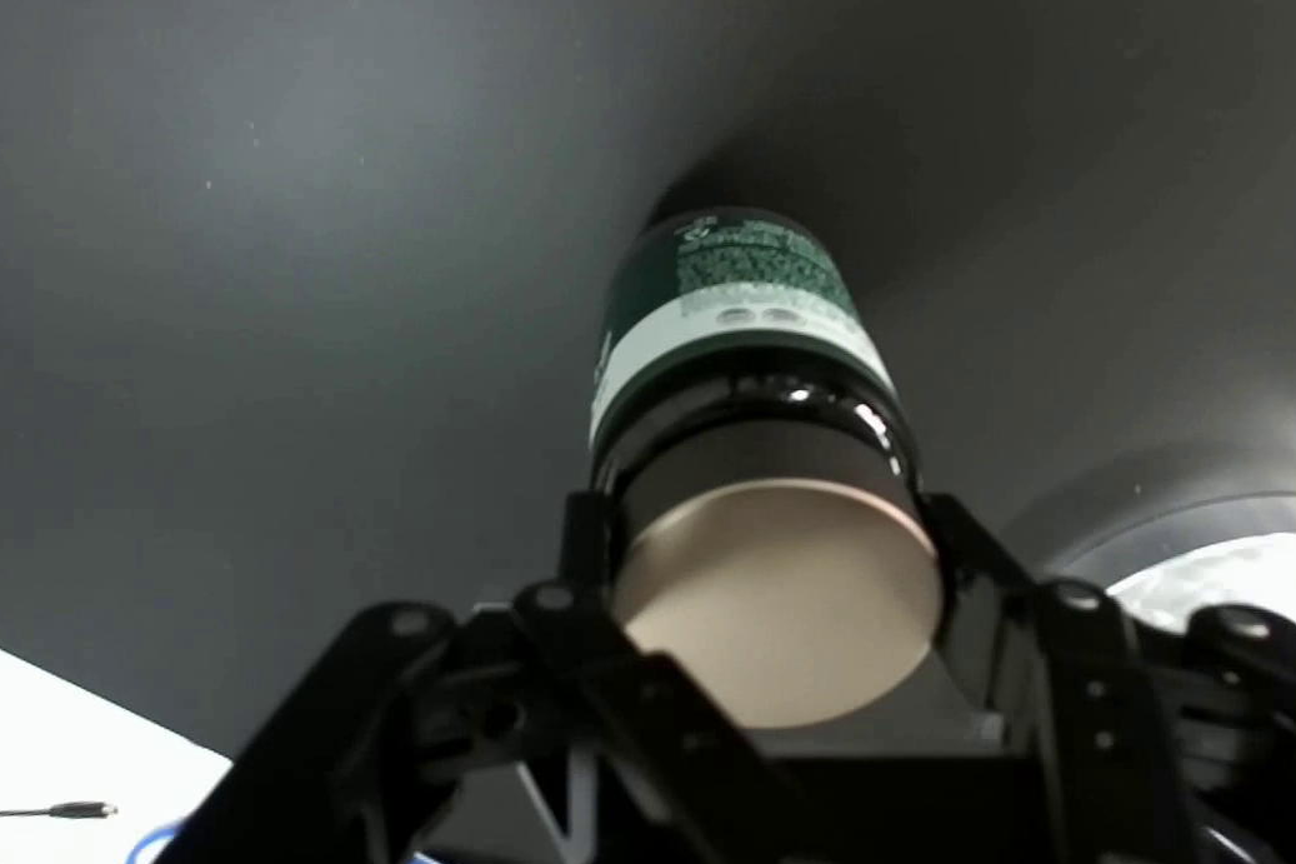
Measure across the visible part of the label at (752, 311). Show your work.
Physical size ≈ 5.8 cm
Edges: (604, 336), (848, 295)
Apparent size = sqrt((848 - 604)^2 + (336 - 295)^2) = 247 px
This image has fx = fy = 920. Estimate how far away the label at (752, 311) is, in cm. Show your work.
Depth = focal length * physical size / apparent size = 920 * 5.8 / 247 = 21.6 cm
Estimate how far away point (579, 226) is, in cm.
25.8
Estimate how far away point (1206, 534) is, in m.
0.297
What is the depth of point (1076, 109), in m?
0.230
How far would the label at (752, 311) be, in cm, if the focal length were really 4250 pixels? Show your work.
Depth = focal length * physical size / apparent size = 4250 * 5.8 / 247 = 99.8 cm
